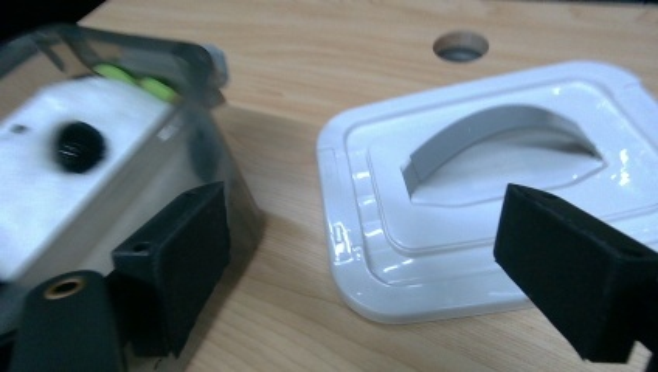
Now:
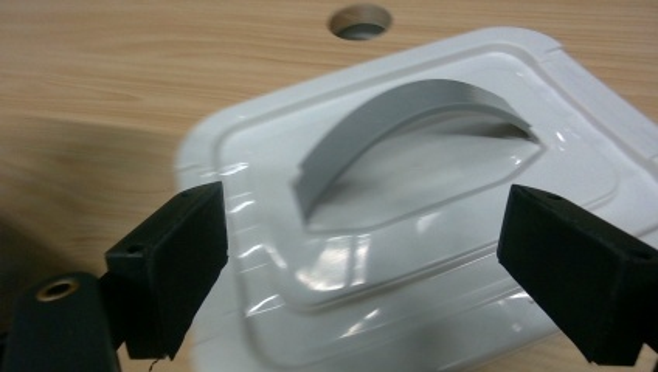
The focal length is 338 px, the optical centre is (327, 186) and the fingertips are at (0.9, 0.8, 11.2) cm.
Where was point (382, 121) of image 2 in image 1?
[479, 132]
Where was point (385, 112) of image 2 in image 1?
[481, 125]
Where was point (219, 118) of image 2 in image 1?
[347, 115]
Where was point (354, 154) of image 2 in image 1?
[452, 154]
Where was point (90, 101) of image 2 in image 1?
[248, 93]
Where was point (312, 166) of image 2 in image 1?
[419, 158]
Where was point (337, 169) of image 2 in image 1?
[438, 163]
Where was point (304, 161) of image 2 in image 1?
[413, 154]
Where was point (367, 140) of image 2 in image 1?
[462, 145]
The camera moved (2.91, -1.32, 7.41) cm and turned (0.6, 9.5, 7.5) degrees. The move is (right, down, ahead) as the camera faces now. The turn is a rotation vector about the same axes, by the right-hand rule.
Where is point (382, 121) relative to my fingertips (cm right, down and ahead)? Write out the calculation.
Same point in image 1: (479, 132)
Lens distortion: small
Without the rotation = (479, 132) rotated by (-0.6, -9.5, -7.5) degrees = (408, 124)
Shift in x = 408 - 382 = 26 px
Pixels from centre = 408 - 327 = 81 px
Depth = (focal length × move right - pixels from centre × move ahead) / shift = (338 × 2.91 - 81 × 7.41) / 26 = (983.58 - 600.21) / 26 = 383.37 / 26 = 14.7 cm
Right of the camera = (x - centre x) × depth / focal length = (382 - 327) × 14.7 / 338 = 2.4 cm
Down from the camera = (y - centre y) × depth / focal length = (121 - 186) × 14.7 / 338 = -2.8 cm
Offset = (right, down, depth) - fingertips = (2.4, -2.8, 14.7) - (0.9, 0.8, 11.2) = (1.5, -3.6, 3.5) cm
Would the fingertips close on that exact spot? no
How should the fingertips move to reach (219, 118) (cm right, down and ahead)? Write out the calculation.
Same point in image 1: (347, 115)
Lens distortion: small
Without the rotation = (347, 115) rotated by (-0.6, -9.5, -7.5) degrees = (282, 120)
Shift in x = 282 - 219 = 63 px
Pixels from centre = 282 - 327 = -45 px
Depth = (focal length × move right - pixels from centre × move ahead) / shift = (338 × 2.91 - (-45) × 7.41) / 63 = (983.58 - (-333.45)) / 63 = 1317.03 / 63 = 20.9 cm
Right of the camera = (x - centre x) × depth / focal length = (219 - 327) × 20.9 / 338 = -6.7 cm
Down from the camera = (y - centre y) × depth / focal length = (118 - 186) × 20.9 / 338 = -4.2 cm
Offset = (right, down, depth) - fingertips = (-6.7, -4.2, 20.9) - (0.9, 0.8, 11.2) = (-7.6, -5.0, 9.7) cm
Would the fingertips close on that exact spot? no
